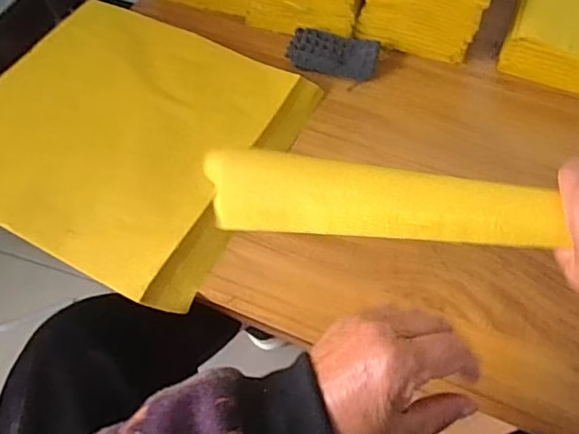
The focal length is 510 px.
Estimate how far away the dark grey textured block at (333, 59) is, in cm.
63.5
